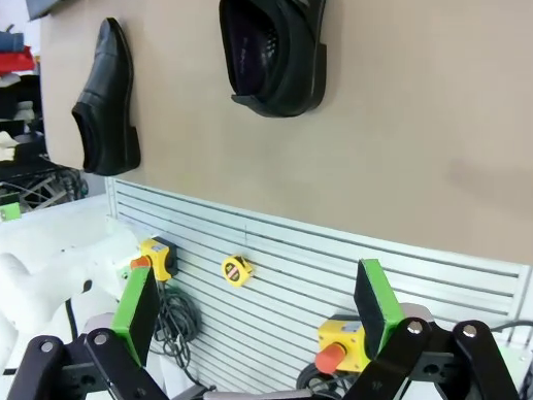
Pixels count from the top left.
**Does the yellow tape measure at [237, 270] surpass 0.08 meters in width?**
No.

**Guess how far the yellow tape measure at [237, 270] is from the lens. I need it in m. Just the number.**
0.70

